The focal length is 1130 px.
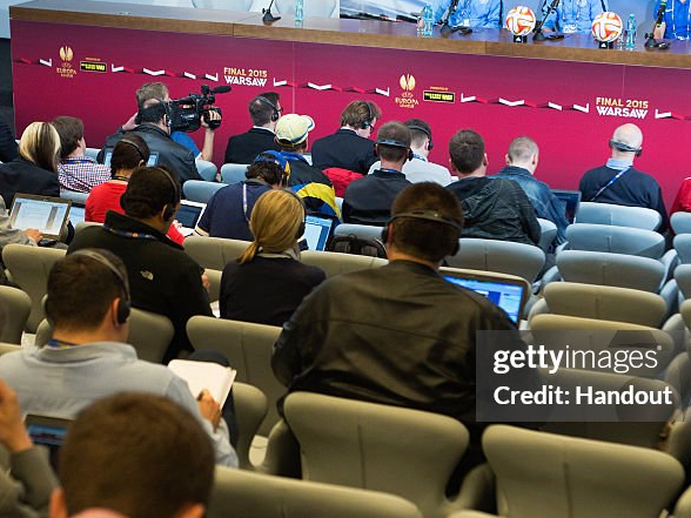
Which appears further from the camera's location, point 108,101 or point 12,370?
point 108,101

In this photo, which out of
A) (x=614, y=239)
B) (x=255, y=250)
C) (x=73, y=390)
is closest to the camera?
(x=73, y=390)

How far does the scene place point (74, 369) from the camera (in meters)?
2.59

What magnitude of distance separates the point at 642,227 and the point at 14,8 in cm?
572

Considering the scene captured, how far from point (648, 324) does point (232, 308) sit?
151cm

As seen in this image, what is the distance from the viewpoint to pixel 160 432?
1527 millimetres

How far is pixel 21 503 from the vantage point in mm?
2155

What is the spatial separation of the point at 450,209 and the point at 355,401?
671 mm

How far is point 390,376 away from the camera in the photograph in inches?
117

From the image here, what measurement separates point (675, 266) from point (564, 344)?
1985 mm

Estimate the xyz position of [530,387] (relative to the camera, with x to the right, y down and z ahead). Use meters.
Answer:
(0.49, 0.34, 2.98)

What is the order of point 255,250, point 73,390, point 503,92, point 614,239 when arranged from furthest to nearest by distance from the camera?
point 503,92
point 614,239
point 255,250
point 73,390

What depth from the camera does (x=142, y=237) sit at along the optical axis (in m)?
3.87

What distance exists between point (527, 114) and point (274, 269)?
4689 millimetres

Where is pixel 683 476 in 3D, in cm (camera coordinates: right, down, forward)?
(77, 49, 258)

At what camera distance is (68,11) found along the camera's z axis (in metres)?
9.07

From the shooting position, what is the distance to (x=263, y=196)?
3778mm

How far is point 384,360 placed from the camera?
298 centimetres

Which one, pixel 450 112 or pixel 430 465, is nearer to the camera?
pixel 430 465

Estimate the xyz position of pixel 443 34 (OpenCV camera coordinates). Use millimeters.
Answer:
(719, -1644, 8281)

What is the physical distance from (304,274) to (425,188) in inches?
27.8

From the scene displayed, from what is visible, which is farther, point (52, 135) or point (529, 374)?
point (52, 135)

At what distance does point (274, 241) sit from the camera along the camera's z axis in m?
3.80
